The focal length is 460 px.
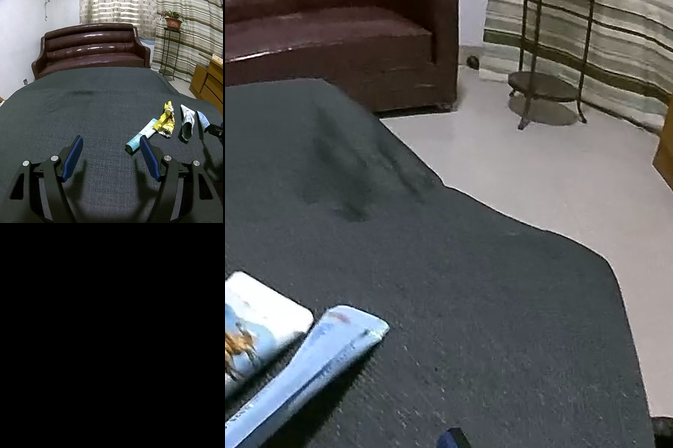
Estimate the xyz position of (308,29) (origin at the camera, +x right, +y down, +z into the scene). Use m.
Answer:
(-0.455, -0.735, 1.522)

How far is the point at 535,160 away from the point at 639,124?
0.715 m

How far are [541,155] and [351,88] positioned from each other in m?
0.686

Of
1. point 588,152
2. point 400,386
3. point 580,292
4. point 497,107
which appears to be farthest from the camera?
point 497,107

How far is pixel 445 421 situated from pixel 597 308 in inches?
3.52

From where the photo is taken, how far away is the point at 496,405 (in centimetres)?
15.2

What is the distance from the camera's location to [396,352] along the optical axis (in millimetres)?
164

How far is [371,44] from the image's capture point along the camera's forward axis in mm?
1483

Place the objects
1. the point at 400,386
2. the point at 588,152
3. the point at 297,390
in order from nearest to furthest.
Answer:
the point at 297,390 < the point at 400,386 < the point at 588,152

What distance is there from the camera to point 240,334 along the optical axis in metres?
0.150

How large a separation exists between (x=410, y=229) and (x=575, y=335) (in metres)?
0.093

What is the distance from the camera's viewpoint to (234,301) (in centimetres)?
16.4

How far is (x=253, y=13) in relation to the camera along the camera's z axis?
1.594m

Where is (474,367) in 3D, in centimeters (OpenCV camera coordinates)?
(1.0, 5.2, 16.3)

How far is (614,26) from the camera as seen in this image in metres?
1.689

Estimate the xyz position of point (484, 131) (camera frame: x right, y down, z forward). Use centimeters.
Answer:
(14.0, -33.8, 165.6)

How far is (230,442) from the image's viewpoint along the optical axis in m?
0.105

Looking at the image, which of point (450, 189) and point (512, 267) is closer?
point (512, 267)

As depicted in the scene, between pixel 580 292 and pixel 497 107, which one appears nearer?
pixel 580 292

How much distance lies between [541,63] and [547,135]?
430 mm

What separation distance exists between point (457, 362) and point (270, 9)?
1.854 meters

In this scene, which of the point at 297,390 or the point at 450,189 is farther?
the point at 450,189

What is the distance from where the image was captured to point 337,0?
5.590ft
